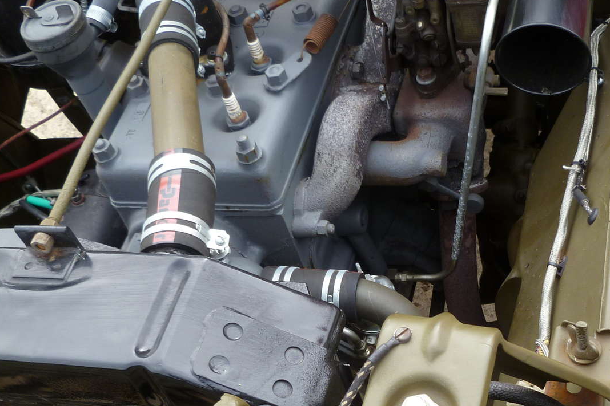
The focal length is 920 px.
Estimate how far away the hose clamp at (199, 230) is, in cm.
64.5
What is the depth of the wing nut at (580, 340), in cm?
55.7
